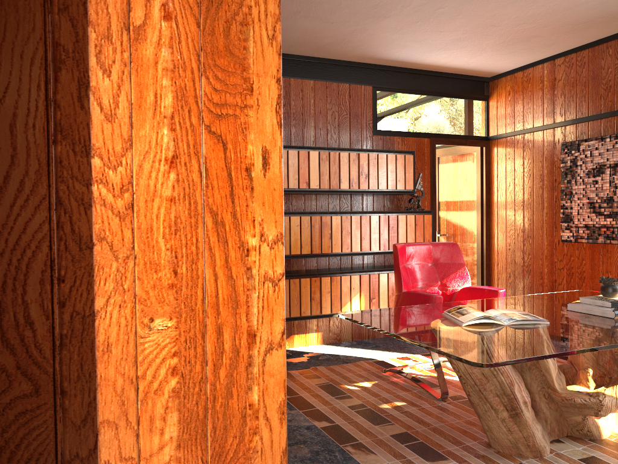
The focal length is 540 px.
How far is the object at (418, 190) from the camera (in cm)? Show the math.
Edge pixels: (421, 172), (418, 210)
Real size ≈ 34.9 cm
Size in pixels = sqrt((421 - 418)^2 + (210 - 172)^2) = 38 px
Distance = focal length * real size / size in pixels = 540 * 34.9 / 38 = 495.9 cm
